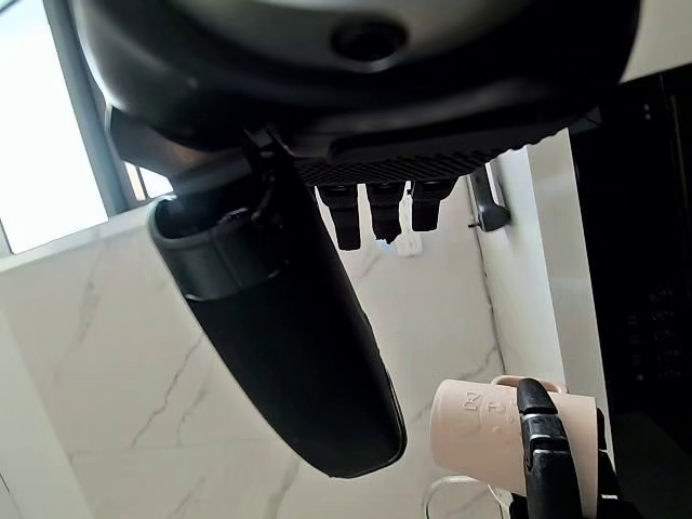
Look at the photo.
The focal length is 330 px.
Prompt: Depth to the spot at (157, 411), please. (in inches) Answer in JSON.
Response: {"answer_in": 45.0}

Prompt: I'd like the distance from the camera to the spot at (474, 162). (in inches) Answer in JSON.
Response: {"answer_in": 2.9}

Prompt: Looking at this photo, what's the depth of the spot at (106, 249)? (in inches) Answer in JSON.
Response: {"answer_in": 42.3}

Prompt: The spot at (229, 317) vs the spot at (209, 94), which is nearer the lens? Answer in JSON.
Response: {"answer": "spot at (209, 94)"}

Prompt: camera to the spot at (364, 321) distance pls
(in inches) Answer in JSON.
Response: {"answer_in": 3.6}

